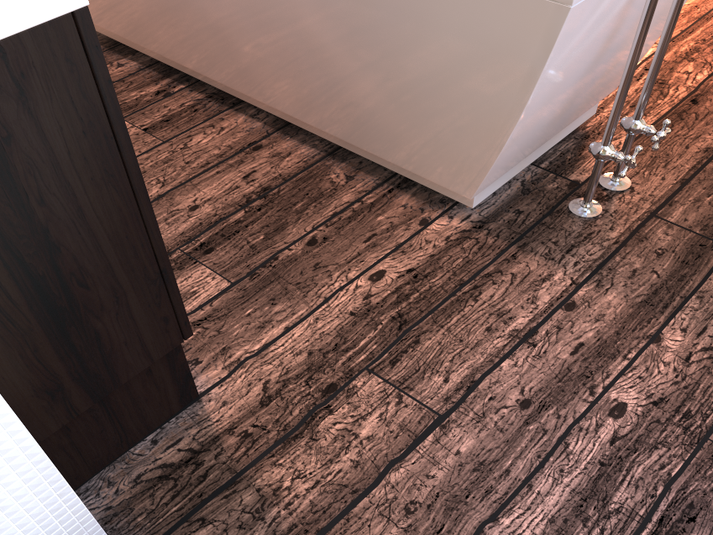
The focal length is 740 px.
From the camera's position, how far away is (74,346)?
1181 millimetres

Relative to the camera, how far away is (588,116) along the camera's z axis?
89.6 inches

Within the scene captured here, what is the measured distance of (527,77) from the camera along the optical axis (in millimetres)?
1526

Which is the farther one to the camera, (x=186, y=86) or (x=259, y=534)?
(x=186, y=86)

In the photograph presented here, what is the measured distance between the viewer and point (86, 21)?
923 millimetres

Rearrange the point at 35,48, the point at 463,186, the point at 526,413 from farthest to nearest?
the point at 463,186 → the point at 526,413 → the point at 35,48

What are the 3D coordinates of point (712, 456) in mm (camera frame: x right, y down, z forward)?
(700, 371, 1452)

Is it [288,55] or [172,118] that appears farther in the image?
[172,118]

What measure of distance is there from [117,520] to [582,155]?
1592 millimetres

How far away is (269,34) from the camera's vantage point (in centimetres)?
200

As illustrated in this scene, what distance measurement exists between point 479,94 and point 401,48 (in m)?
0.22

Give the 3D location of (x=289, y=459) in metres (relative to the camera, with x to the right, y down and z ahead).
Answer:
(-0.13, 0.38, 1.46)

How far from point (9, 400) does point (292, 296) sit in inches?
30.2

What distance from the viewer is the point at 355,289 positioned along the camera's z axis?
5.90 feet

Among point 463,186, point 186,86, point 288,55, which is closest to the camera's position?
point 463,186

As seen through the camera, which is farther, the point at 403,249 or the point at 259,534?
the point at 403,249

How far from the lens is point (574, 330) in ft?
5.55

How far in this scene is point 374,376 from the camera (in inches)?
63.1

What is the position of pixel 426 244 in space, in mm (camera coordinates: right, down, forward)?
(178, -57, 1913)

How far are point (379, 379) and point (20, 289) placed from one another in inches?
31.2

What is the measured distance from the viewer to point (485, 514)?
4.50ft

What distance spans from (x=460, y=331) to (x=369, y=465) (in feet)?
1.34

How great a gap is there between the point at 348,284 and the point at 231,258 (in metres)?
0.31
